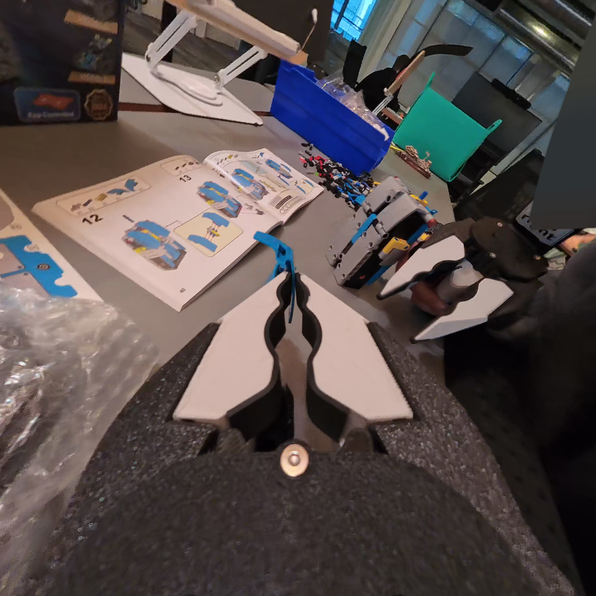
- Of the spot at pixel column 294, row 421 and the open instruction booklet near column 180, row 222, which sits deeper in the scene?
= open instruction booklet near column 180, row 222
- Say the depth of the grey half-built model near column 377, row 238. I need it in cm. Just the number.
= 24.8
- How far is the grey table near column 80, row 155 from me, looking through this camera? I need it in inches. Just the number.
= 9.1
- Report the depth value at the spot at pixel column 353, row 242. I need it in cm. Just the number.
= 27.8
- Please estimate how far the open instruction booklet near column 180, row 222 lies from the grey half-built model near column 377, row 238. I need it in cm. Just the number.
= 18.6
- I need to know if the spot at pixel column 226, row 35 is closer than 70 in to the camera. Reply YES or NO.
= NO
